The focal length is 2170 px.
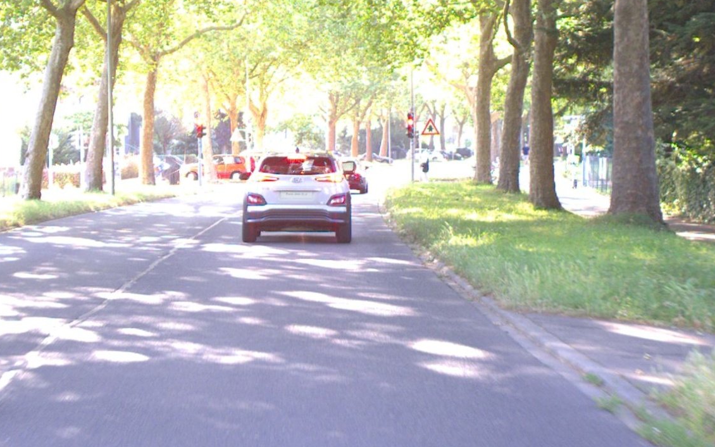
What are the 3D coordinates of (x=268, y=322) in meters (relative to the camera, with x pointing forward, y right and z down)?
(20.49, -0.84, 0.93)

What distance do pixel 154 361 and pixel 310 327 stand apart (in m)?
3.82

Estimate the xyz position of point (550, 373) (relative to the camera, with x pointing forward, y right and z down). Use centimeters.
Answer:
(1596, 141, 109)

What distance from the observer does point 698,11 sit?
49783 mm

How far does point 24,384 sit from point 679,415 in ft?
15.2

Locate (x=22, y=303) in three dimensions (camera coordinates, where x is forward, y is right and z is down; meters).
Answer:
(23.05, -3.58, 0.85)

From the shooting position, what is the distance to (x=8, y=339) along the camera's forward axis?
60.5 ft

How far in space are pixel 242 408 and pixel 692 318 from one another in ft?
25.4

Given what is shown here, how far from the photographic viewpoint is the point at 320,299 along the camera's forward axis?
2438 centimetres

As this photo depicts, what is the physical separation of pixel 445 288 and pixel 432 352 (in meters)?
8.96

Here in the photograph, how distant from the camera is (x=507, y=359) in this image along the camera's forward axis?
17.0 m

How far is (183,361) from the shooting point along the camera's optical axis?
1650 centimetres

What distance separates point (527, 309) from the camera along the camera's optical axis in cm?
2107

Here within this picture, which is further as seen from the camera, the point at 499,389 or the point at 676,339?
the point at 676,339

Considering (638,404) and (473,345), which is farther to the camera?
(473,345)

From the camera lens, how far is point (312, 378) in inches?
605

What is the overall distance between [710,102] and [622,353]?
36.3m

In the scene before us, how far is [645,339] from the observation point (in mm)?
19371

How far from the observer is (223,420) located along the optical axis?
1279 centimetres

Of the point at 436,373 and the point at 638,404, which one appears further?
the point at 436,373

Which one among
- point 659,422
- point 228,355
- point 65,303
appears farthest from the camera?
point 65,303

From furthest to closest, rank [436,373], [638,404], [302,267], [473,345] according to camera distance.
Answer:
[302,267]
[473,345]
[436,373]
[638,404]

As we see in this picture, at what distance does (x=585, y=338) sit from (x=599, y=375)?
3.47 metres
